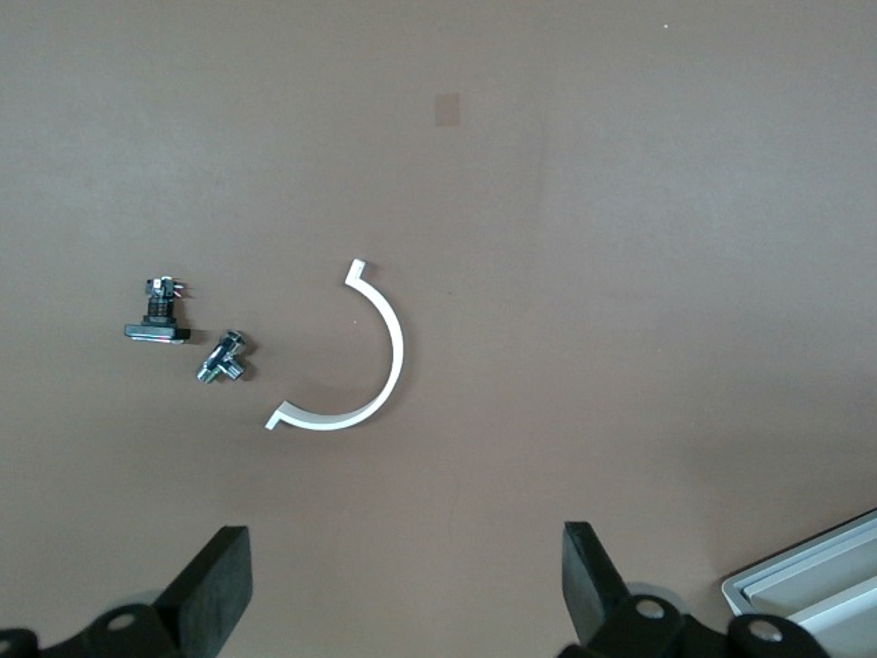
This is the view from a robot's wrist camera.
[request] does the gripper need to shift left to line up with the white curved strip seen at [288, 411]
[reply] Yes
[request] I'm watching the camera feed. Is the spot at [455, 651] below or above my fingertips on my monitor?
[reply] The spot at [455, 651] appears below the fingertips in the picture.
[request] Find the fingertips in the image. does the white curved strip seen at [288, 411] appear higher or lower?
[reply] In the image, the white curved strip seen at [288, 411] appears higher than the fingertips.
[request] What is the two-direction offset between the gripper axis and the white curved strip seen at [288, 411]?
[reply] The in-plane displacement from the gripper axis to the white curved strip seen at [288, 411] amounts to 149 mm to the left and 50 mm down.
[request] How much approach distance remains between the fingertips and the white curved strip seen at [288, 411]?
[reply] Counting only the direction the gripper points, the white curved strip seen at [288, 411] is ahead of the jaw tips by 376 mm.
